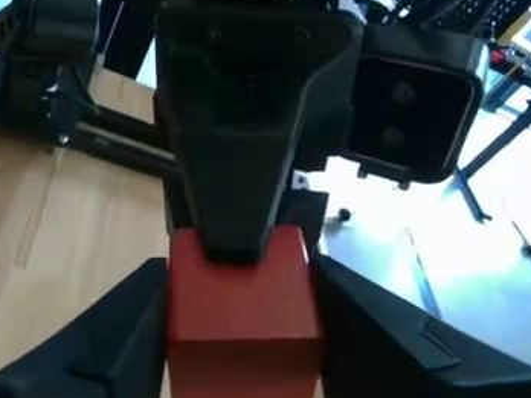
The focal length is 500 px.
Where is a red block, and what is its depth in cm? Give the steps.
Position in the image: (243, 330)
Edges: (170, 324), (318, 320)
Span in the image = √((318 − 170)² + (324 − 320)²) = 148 px
Physical span ≈ 2.8 cm
Distance = focal length × physical span ÷ span in the image = 500 × 2.8 ÷ 148 = 9.5 cm
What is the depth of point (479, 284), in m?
2.502
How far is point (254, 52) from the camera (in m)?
0.160
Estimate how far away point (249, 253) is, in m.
0.100
